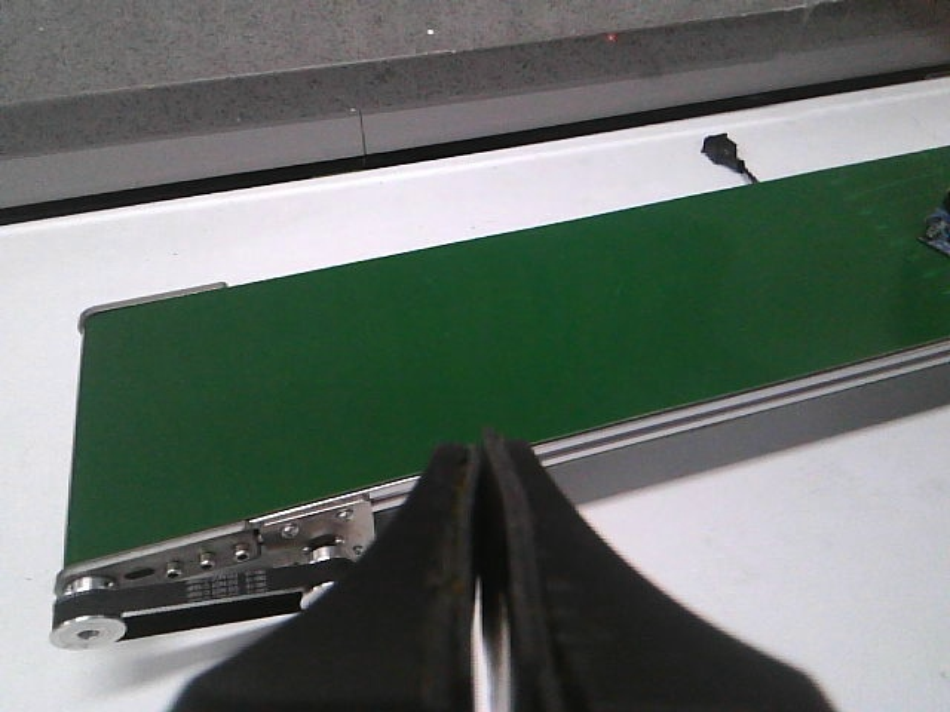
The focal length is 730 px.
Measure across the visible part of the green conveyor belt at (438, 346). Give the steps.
Physical size ≈ 48.3 cm
Edge pixels: (77, 440), (920, 223)
Size in the image = sqrt((920 - 77)^2 + (440 - 223)^2) = 870 px
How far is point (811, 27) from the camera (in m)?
0.606
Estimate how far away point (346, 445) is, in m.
0.344
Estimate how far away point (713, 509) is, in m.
0.395
